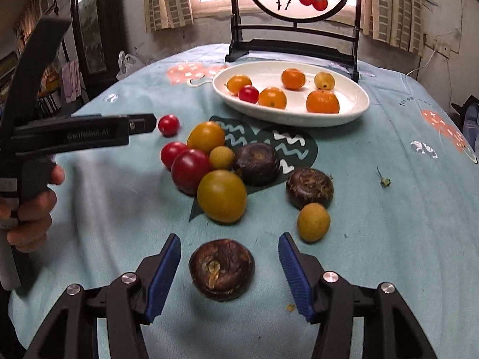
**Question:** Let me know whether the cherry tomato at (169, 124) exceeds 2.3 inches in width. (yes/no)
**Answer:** No.

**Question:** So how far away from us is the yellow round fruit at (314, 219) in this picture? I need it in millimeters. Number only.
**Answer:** 137

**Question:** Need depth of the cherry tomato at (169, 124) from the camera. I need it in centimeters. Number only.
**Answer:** 25

